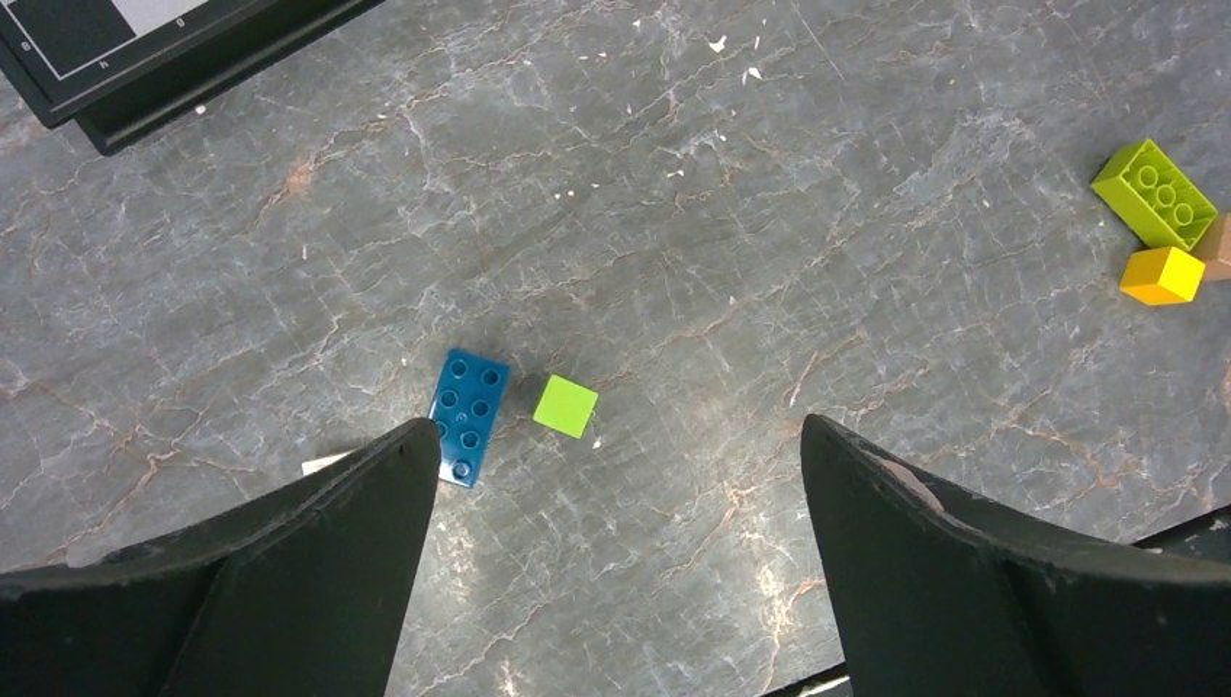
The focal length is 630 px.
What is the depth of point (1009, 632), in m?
0.069
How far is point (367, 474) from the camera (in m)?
0.106
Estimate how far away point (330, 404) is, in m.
0.309
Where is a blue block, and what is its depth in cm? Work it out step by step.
Pixel: (472, 384)
Opposite edges: (442, 479), (480, 357)
Size in pixels = sqrt((480 - 442)^2 + (479 - 357)^2) = 128 px
Actual size: about 6.3 cm
Depth = focal length * actual size / size in pixels = 630 * 6.3 / 128 = 31.0 cm
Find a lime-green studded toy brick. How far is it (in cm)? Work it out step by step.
Pixel: (566, 402)
Opposite edges: (542, 397), (588, 416)
Size in pixels = sqrt((588 - 542)^2 + (416 - 397)^2) = 50 px
Actual size: about 2.4 cm
Depth = focal length * actual size / size in pixels = 630 * 2.4 / 50 = 30.2 cm
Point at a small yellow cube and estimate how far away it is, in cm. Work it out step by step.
Pixel: (1164, 269)
Opposite edges: (1152, 304), (1172, 247)
Size in pixels = sqrt((1172 - 1152)^2 + (304 - 247)^2) = 60 px
Actual size: about 3.5 cm
Depth = focal length * actual size / size in pixels = 630 * 3.5 / 60 = 36.8 cm
